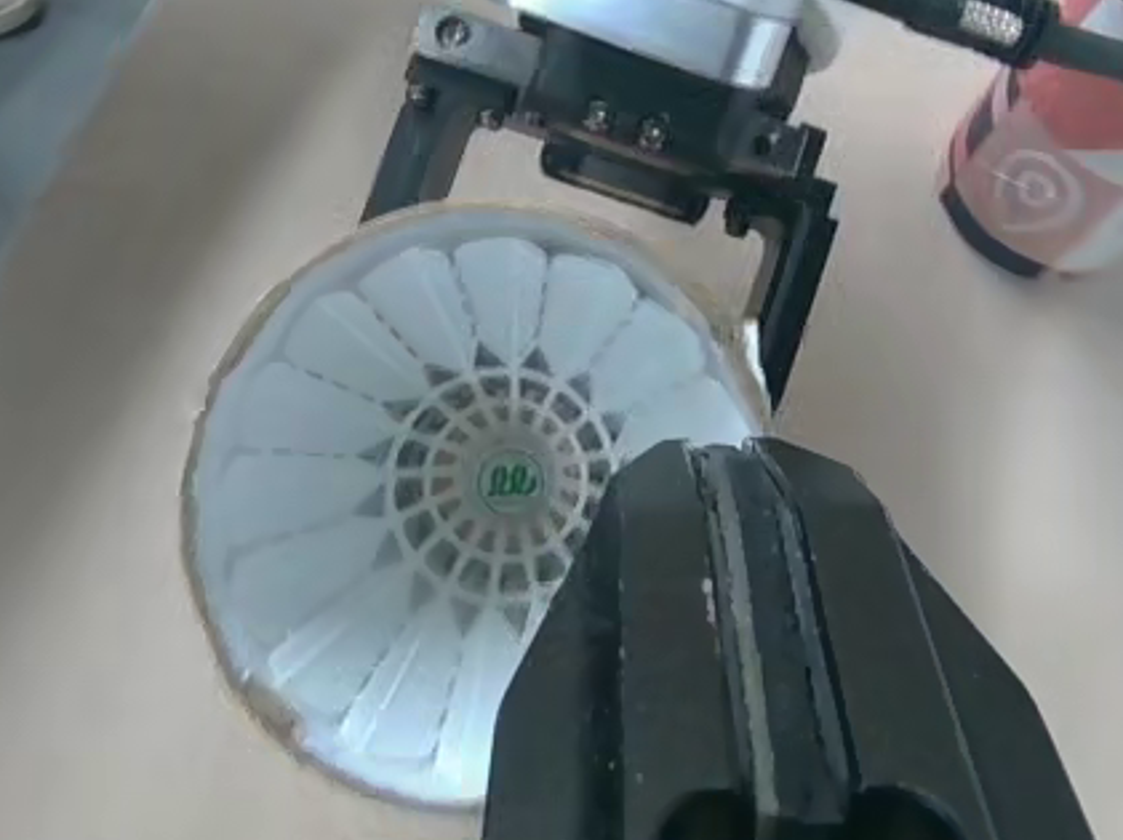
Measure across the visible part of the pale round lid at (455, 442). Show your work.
Actual size ≈ 7.0 cm
Endpoints: (254, 709), (612, 234)
Size in the image = sqrt((612 - 254)^2 + (709 - 234)^2) = 595 px
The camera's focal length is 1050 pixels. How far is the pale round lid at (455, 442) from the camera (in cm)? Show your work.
Distance from the camera = focal length * actual size / size in the image = 1050 * 7.0 / 595 = 12.4 cm
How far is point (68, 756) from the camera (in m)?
0.212
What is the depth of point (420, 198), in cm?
17.8
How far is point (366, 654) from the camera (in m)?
0.124
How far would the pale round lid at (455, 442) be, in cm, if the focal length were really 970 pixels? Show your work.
Distance from the camera = focal length * actual size / size in the image = 970 * 7.0 / 595 = 11.4 cm
